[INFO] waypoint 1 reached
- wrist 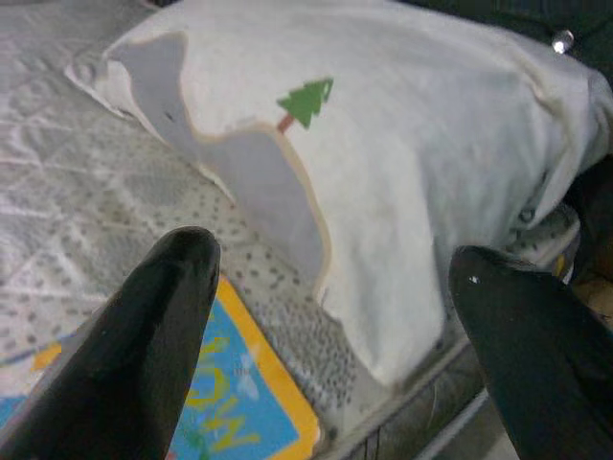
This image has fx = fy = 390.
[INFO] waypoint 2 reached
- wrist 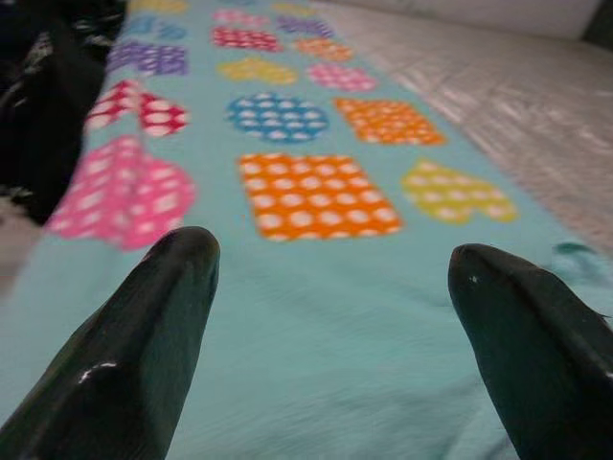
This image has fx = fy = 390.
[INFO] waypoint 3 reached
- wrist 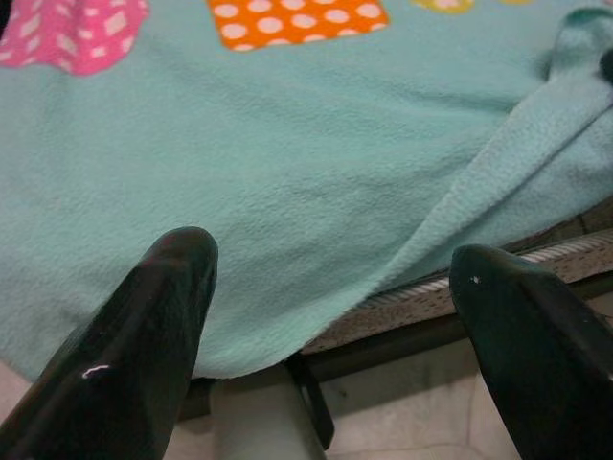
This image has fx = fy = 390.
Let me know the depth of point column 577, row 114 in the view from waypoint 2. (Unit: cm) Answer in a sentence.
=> Point column 577, row 114 in the view from waypoint 2 appears at a camera distance of 79.4 cm.
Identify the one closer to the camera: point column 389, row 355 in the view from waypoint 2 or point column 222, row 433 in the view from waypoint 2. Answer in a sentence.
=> Between point column 389, row 355 in the view from waypoint 2 and point column 222, row 433 in the view from waypoint 2, the one more in the foreground is point column 222, row 433 in the view from waypoint 2.
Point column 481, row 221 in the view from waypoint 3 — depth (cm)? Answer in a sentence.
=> The range from the camera to point column 481, row 221 in the view from waypoint 3 is 22.0 cm.
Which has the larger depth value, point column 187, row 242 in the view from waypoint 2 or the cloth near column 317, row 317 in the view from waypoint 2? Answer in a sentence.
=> Of the pair point column 187, row 242 in the view from waypoint 2 and the cloth near column 317, row 317 in the view from waypoint 2, the one farther out is the cloth near column 317, row 317 in the view from waypoint 2.
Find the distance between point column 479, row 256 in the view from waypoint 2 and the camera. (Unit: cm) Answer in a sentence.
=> The distance from the camera to point column 479, row 256 in the view from waypoint 2 is 9.0 cm.
